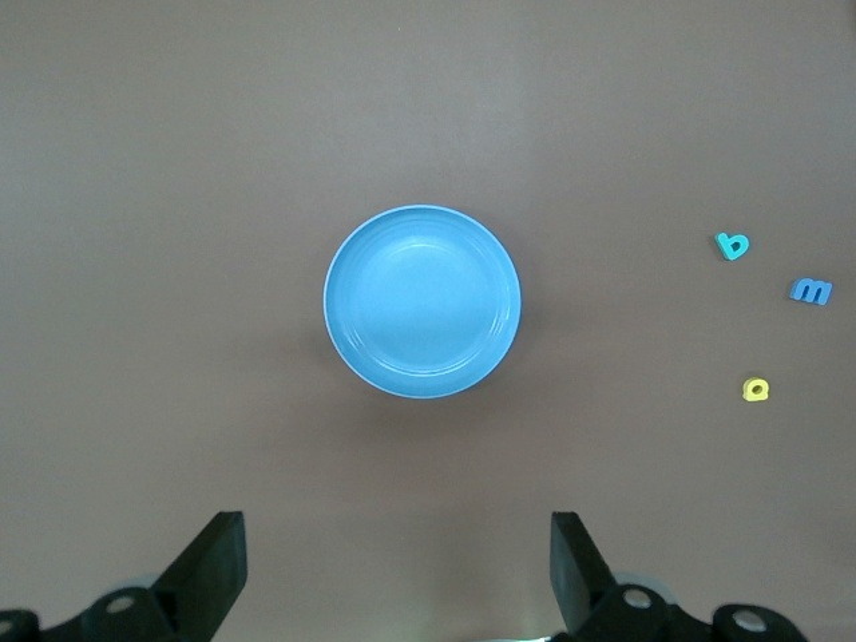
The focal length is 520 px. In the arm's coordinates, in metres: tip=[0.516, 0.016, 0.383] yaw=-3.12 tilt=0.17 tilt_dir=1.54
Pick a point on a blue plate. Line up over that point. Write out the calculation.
Blue plate: pixel (423, 286)
Spot straight below the gripper: (425, 293)
Offset right in the picture ≈ -0.001 m
Offset up in the picture ≈ 0.007 m
Picture right, in the arm's axes = (cos(yaw), sin(yaw)) = (cos(-3.12), sin(-3.12)) = (-1.000, -0.022)
Picture up, in the arm's axes = (-sin(yaw), cos(yaw)) = (0.022, -1.000)
Move = offset right * picture right + offset up * picture up = -0.001 * (-1.000, -0.022) + 0.007 * (0.022, -1.000) = (0.001, -0.007) m
Goal = tip + move = (0.516, 0.016) + (0.001, -0.007) = (0.517, 0.009) m
Distance to move = sqrt(0.001^2 + (-0.007)^2) = 0.007 m
Lined up before the move (within 0.02 m)? 0.007 < 0.02, so yes
